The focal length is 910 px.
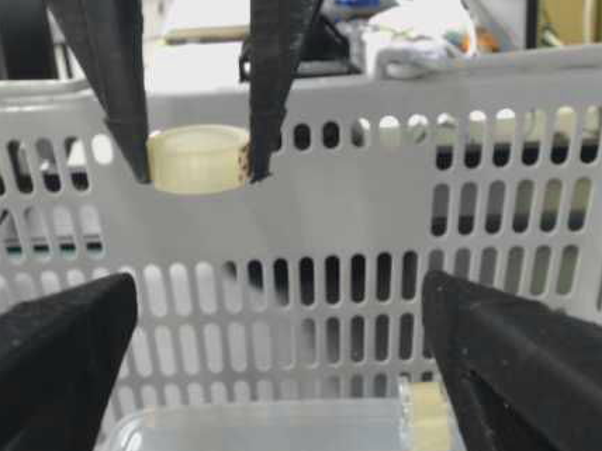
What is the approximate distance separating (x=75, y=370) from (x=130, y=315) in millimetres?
30

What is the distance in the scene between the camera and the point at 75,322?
0.123m

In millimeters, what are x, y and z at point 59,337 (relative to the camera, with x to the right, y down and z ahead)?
(-31, 15, 116)

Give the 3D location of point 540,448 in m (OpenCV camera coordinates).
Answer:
(0.033, 0.030, 0.125)

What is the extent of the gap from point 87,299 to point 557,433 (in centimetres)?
6.7

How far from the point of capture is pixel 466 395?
0.135 m

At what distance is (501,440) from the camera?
0.413ft

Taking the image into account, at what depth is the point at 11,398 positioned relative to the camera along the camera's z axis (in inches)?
3.99

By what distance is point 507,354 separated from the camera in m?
0.116

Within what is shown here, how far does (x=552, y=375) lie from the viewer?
0.332 feet

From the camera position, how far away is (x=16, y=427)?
104 mm

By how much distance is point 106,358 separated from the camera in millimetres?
139
